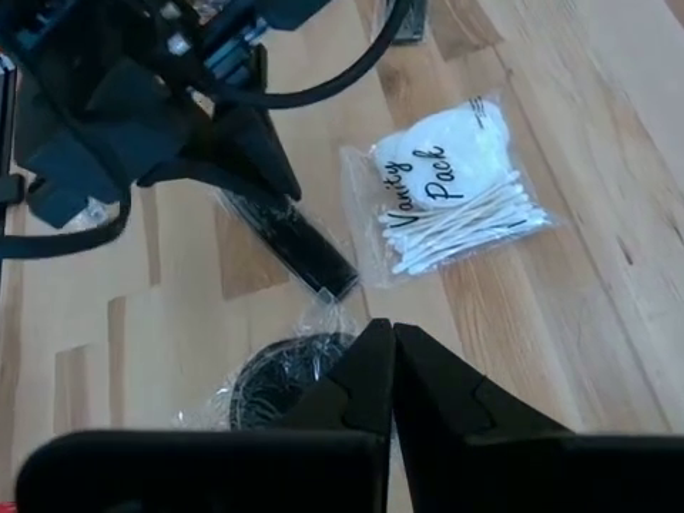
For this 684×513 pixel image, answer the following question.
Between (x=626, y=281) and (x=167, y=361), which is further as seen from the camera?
(x=167, y=361)

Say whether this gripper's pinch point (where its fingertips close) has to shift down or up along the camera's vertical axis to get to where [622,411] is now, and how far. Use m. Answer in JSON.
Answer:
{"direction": "down", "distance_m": 0.053}

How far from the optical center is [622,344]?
0.726 feet

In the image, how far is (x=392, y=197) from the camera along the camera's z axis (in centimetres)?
28.3

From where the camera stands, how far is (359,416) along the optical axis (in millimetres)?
61

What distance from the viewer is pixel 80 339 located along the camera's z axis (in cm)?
31.6

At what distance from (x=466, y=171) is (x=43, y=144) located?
0.20 meters

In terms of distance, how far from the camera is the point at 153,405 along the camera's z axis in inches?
11.19

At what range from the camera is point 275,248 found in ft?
0.96

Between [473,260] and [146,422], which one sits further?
[146,422]

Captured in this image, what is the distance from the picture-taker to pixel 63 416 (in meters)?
0.30

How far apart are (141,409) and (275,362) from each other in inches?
3.75

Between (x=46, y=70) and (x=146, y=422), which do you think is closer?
(x=46, y=70)

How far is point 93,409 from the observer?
295 mm

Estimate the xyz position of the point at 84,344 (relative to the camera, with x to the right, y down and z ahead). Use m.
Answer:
(-0.175, 0.060, 0.314)

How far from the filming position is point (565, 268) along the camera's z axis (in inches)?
9.46

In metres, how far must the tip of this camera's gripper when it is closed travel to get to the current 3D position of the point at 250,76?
0.14

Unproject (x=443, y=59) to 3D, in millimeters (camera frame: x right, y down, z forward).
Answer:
(68, -131, 305)

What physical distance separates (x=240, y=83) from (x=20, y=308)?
265 mm

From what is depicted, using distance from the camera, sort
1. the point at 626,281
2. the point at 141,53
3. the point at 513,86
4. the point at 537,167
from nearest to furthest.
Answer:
the point at 141,53 → the point at 626,281 → the point at 537,167 → the point at 513,86

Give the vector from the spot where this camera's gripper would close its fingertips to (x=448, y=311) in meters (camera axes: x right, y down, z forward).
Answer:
(0.046, 0.011, 0.142)

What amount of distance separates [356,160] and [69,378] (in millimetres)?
240

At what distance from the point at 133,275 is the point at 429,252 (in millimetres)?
203

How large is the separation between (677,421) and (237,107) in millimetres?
244

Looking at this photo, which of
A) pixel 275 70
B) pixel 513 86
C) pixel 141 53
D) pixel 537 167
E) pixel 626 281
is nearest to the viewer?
pixel 141 53

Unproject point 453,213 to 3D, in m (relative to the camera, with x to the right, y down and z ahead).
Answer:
(0.063, -0.024, 0.259)

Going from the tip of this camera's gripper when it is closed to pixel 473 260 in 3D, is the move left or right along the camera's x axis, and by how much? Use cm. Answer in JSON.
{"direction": "right", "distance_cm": 6.1}
